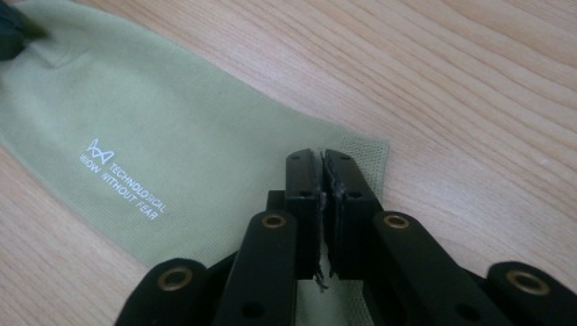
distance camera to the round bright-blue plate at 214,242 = Round bright-blue plate not found
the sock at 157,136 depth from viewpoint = 121 mm
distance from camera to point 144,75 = 129 mm
